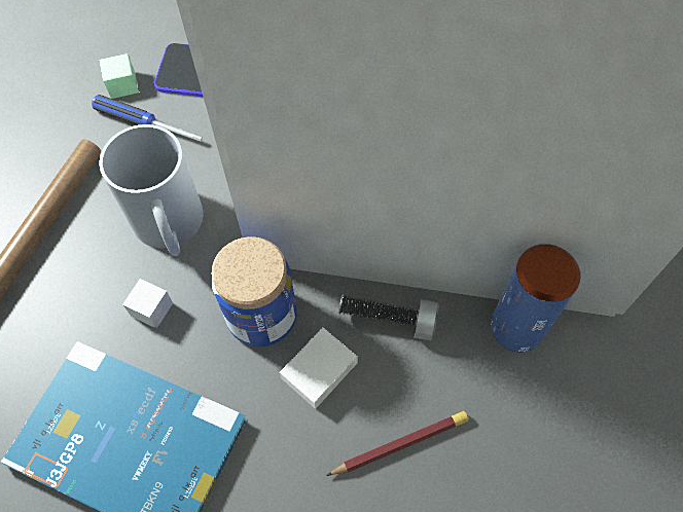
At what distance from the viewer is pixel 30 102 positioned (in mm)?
853

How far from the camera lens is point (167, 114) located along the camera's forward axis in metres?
0.843

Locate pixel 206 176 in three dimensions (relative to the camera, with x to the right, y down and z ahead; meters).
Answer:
(-0.150, -0.088, 0.805)

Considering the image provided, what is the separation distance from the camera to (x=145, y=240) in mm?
756

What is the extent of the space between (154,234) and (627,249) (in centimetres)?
44.9

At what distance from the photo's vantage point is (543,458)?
2.180 ft

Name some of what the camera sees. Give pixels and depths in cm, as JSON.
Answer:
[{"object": "box", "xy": [319, 367], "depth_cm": 68.2}, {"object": "mug", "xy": [147, 168], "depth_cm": 75.7}, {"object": "cube", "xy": [118, 76], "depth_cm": 82.7}, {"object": "pencil", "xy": [401, 443], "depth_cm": 66.2}]

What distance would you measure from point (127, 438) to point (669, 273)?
0.558m

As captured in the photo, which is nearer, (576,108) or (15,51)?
(576,108)

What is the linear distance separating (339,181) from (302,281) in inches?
7.34

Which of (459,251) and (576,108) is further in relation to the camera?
(459,251)

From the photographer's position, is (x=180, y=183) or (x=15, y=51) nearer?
(x=180, y=183)

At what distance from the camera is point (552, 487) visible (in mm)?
653

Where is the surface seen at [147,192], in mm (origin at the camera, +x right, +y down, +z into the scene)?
(-178, -58, 668)

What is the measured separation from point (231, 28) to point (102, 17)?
54.2 centimetres

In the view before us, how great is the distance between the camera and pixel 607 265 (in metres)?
0.635

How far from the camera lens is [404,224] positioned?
0.631 metres

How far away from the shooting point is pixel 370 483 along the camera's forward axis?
0.656 meters
